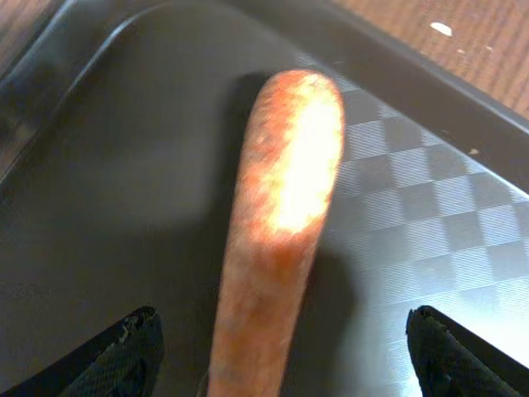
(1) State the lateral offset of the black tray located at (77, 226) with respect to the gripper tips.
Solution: Left: 7.2 centimetres
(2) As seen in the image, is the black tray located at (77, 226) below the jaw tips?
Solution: No
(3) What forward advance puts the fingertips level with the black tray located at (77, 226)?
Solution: 3.8 centimetres
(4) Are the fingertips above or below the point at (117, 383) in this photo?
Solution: Above
